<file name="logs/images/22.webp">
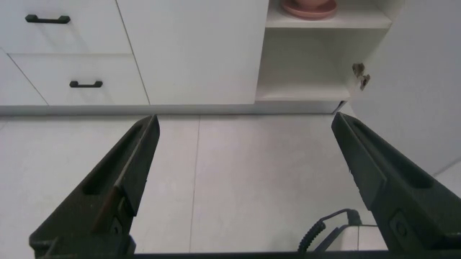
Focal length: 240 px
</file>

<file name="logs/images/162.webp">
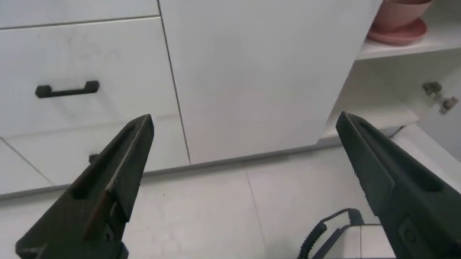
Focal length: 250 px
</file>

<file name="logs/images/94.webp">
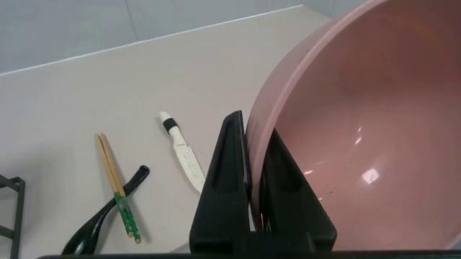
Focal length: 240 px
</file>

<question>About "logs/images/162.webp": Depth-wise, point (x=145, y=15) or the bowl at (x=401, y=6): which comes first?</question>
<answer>point (x=145, y=15)</answer>
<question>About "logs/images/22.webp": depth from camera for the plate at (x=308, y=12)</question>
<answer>about 69.4 cm</answer>
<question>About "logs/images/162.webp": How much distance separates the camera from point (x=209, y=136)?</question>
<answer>about 65.6 cm</answer>
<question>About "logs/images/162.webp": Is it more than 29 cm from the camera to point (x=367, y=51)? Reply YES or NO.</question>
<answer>YES</answer>
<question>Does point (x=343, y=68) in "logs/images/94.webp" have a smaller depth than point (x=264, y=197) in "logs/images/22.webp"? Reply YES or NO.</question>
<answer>YES</answer>
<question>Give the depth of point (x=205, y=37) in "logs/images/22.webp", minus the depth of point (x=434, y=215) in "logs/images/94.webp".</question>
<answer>55.7 cm</answer>
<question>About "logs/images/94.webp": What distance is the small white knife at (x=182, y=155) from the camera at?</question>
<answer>about 42.1 cm</answer>
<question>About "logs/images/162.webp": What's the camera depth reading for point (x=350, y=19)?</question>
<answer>about 48.0 cm</answer>
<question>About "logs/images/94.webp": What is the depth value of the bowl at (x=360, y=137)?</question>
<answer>about 15.5 cm</answer>
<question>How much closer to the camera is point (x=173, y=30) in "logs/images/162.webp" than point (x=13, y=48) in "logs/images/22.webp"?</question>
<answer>27.4 cm</answer>
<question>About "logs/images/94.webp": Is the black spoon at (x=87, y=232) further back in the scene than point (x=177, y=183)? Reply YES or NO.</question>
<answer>NO</answer>
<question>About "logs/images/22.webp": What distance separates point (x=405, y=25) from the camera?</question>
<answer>about 65.6 cm</answer>
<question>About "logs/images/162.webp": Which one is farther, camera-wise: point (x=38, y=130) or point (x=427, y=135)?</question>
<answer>point (x=427, y=135)</answer>
